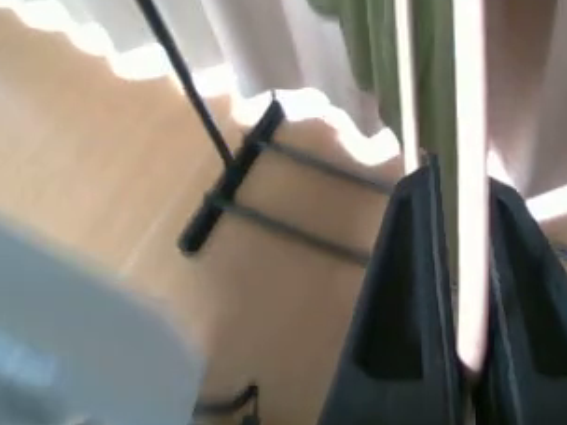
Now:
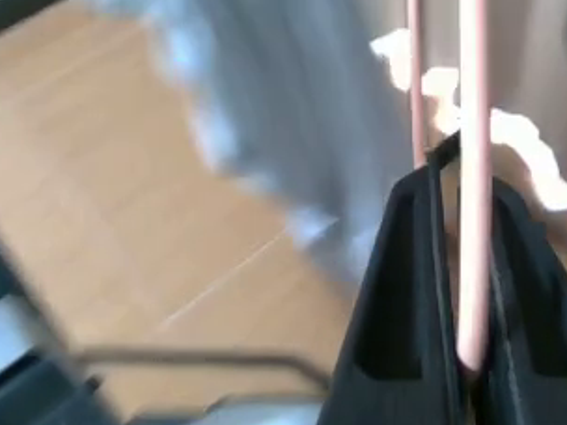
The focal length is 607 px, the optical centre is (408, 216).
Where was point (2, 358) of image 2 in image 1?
out of view
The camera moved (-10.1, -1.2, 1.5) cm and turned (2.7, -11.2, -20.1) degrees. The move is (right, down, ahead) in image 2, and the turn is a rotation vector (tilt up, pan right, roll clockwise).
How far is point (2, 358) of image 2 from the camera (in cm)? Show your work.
Match in image 1: out of view, so can't triangulate
Depth by eye: about 38.8 cm
